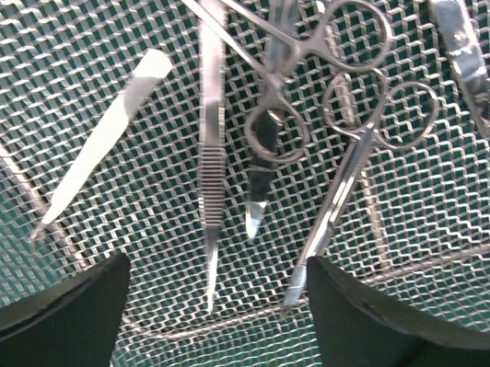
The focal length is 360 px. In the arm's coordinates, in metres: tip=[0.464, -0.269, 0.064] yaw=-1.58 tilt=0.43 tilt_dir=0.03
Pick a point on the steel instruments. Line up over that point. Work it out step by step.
Steel instruments: pixel (348, 170)
Going straight down, the gripper lands at: (223, 222)
Error right in the picture ~ 0.059 m
Error up in the picture ~ 0.028 m
Picture right, in the arm's axes = (cos(yaw), sin(yaw)) = (cos(-1.58), sin(-1.58)) = (-0.009, -1.000)
Picture up, in the arm's axes = (-sin(yaw), cos(yaw)) = (1.000, -0.009)
Move = error right * picture right + error up * picture up = 0.059 * (-0.009, -1.000) + 0.028 * (1.000, -0.009) = (0.027, -0.059) m
Goal = tip + move = (0.464, -0.269) + (0.027, -0.059) = (0.491, -0.328) m
Distance to move = sqrt(0.027**2 + (-0.059)**2) = 0.065 m
Lined up before the move (within 0.02 m)? 0.065 >= 0.02, so no
